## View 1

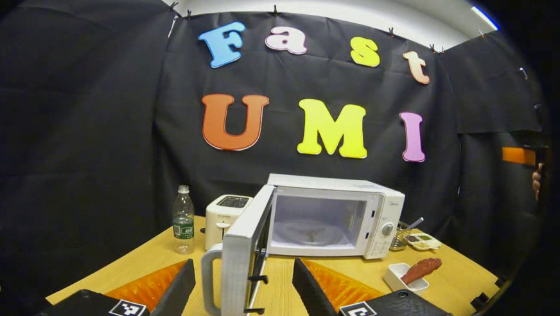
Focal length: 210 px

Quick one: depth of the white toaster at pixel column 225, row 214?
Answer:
49.1cm or so.
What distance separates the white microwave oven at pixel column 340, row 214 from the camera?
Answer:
Estimated at 65.5cm.
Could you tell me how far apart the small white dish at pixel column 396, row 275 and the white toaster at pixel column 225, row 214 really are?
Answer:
Around 47.3cm, point to point.
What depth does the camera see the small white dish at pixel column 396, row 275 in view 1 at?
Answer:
Its depth is about 35.5cm.
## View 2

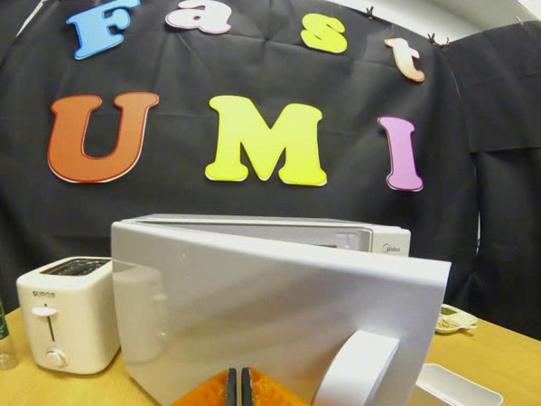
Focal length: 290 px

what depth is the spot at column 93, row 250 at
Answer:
About 62.1cm from the camera.
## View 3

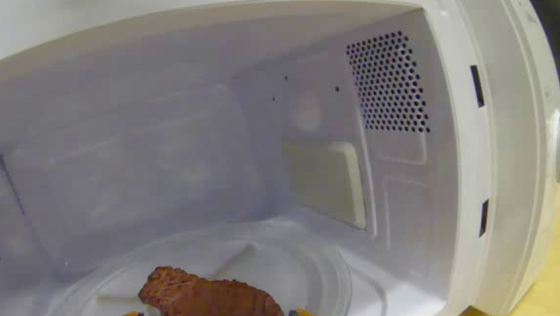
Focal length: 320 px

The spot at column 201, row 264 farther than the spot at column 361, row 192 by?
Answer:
by 4.1cm
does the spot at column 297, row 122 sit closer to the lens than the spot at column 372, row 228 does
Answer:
No.
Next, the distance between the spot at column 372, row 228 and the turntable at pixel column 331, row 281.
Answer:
Close to 5.1cm.
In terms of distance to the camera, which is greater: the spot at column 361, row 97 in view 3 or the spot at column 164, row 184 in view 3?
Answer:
Looks like the spot at column 164, row 184 in view 3.
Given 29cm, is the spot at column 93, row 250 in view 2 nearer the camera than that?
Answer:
No.
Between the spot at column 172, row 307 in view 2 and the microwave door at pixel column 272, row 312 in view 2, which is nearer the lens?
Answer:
The microwave door at pixel column 272, row 312 in view 2 is closer to the camera.
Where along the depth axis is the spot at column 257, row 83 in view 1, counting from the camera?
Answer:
91.3cm or so.
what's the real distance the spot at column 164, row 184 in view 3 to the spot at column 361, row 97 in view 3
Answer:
I get 25.7cm.
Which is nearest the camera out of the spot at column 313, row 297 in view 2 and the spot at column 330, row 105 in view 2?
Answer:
The spot at column 313, row 297 in view 2 is in front.
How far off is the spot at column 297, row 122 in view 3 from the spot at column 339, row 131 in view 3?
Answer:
I'd say 5.6cm.
